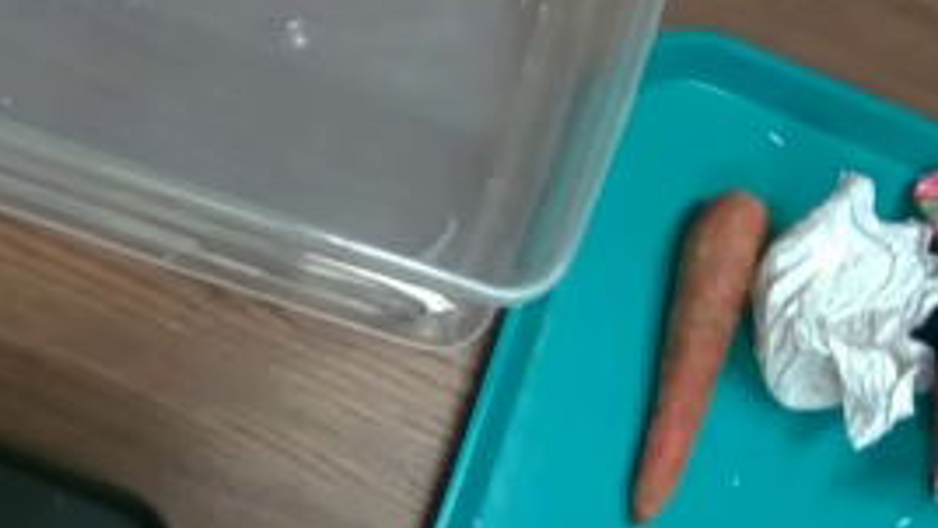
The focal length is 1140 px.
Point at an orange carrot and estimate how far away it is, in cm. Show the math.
Pixel: (726, 236)
Endpoints: (656, 517), (737, 195)
Apparent size = sqrt((737 - 656)^2 + (517 - 195)^2) = 332 px
Actual size: about 12.1 cm
Distance from the camera = focal length * actual size / apparent size = 1140 * 12.1 / 332 = 41.5 cm
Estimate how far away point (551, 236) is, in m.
0.33
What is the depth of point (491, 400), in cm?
41.5
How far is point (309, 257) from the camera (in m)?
0.40
